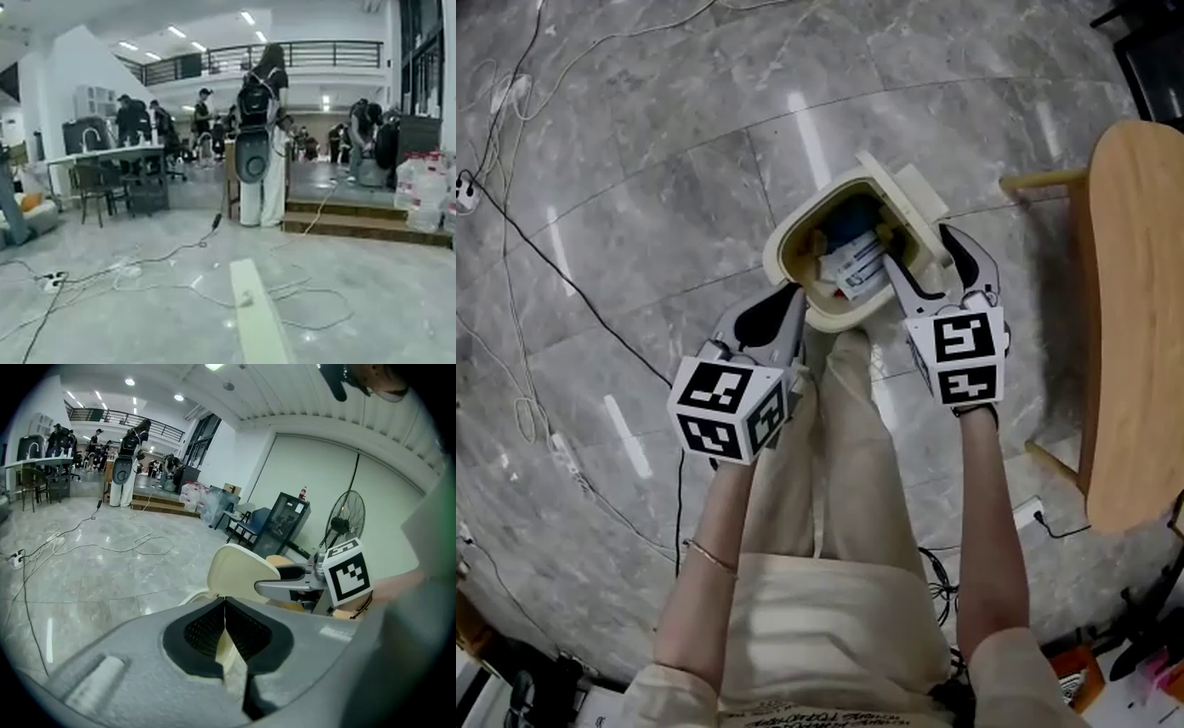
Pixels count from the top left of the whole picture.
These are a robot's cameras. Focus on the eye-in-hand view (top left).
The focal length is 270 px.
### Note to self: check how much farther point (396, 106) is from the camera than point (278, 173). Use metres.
3.79 m.

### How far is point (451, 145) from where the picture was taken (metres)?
Its depth is about 2.79 m.

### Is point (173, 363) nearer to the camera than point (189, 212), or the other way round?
Point (173, 363).

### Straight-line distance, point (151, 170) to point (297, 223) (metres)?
2.13 m or so.

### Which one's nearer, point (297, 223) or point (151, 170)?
That's point (297, 223).

